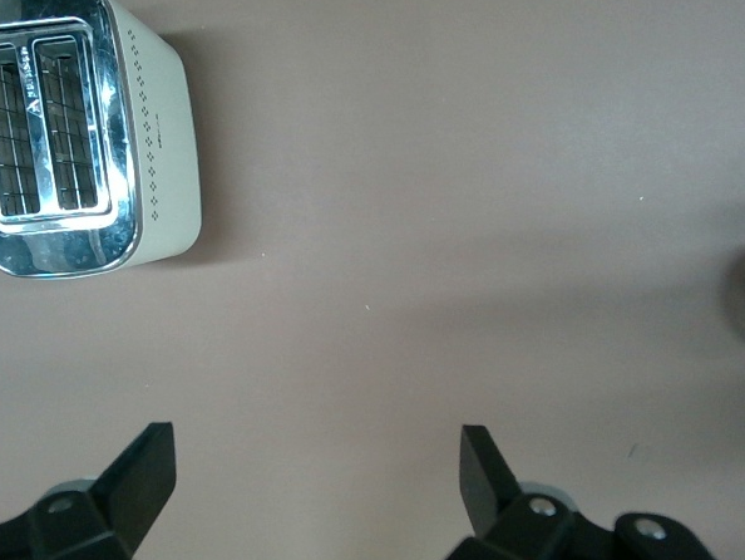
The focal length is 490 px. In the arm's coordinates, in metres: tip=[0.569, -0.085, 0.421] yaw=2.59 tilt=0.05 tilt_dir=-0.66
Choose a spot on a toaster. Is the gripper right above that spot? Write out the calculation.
Toaster: at (69, 102)
Where the gripper would land: (357, 293)
Offset right in the image ≈ -0.248 m
Offset up in the image ≈ 0.196 m
Image right, in the arm's axes = (cos(yaw), sin(yaw)) = (cos(2.59), sin(2.59)) = (-0.852, 0.524)
Image up, in the arm's axes = (-sin(yaw), cos(yaw)) = (-0.524, -0.852)
Move = offset right · image right + offset up · image up = -0.248 · (-0.852, 0.524) + 0.196 · (-0.524, -0.852) = (0.109, -0.297) m
Goal = tip + move = (0.569, -0.085) + (0.109, -0.297) = (0.678, -0.382) m
Distance to move = √(0.109² + (-0.297)²) = 0.316 m
Lined up (within 0.02 m)? 0.316 ≥ 0.02, so no
